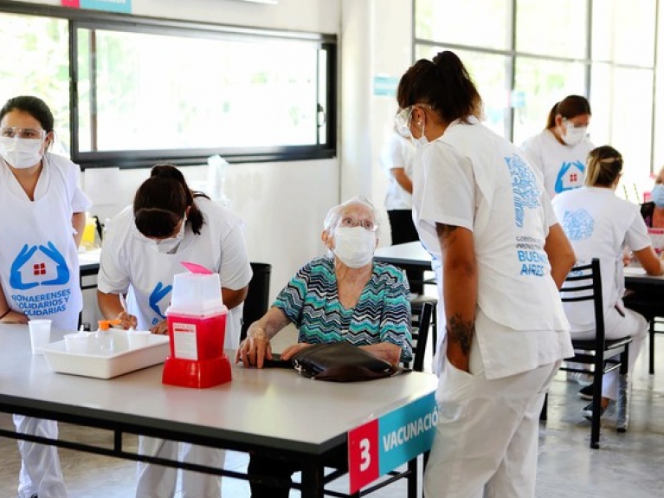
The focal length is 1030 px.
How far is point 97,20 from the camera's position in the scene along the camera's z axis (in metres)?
5.81

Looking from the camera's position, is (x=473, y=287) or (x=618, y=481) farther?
(x=618, y=481)

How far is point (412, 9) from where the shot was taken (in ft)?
27.2

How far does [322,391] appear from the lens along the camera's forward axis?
2.52 m

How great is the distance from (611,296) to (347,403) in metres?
2.51

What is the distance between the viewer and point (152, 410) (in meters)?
2.35

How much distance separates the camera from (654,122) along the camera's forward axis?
43.4 feet

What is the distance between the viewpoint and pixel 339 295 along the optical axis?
304 cm

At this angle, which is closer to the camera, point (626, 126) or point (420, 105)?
point (420, 105)

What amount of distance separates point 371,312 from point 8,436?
41.0 inches

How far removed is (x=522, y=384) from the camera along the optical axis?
2.40m

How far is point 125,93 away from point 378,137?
2359 millimetres

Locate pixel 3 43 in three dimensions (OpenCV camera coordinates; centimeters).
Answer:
(-170, -106, 536)

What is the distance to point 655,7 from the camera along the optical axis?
43.0 ft

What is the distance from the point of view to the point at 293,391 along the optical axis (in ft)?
8.29

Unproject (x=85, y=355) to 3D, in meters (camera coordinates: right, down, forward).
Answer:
(-0.63, 0.27, 2.65)

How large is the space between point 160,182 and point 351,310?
26.7 inches

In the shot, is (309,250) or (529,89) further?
(529,89)

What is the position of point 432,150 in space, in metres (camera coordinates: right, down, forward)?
(0.23, -0.23, 2.36)

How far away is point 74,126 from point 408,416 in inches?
152

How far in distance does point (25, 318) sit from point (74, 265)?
314mm

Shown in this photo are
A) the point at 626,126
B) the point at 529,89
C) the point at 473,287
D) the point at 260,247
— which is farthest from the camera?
the point at 626,126

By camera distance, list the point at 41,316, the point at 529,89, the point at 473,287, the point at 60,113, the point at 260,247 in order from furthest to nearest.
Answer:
the point at 529,89 > the point at 260,247 > the point at 60,113 > the point at 41,316 > the point at 473,287
